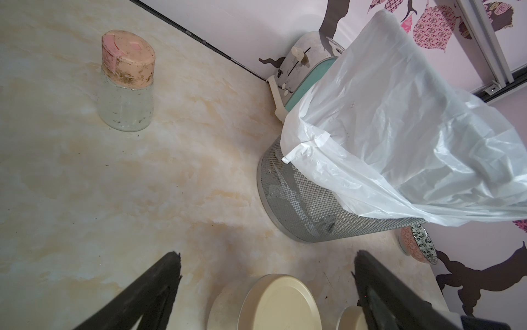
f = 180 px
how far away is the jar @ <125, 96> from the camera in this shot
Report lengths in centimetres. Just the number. 21
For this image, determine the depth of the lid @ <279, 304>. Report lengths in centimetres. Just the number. 16
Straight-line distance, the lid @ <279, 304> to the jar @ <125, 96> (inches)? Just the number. 10
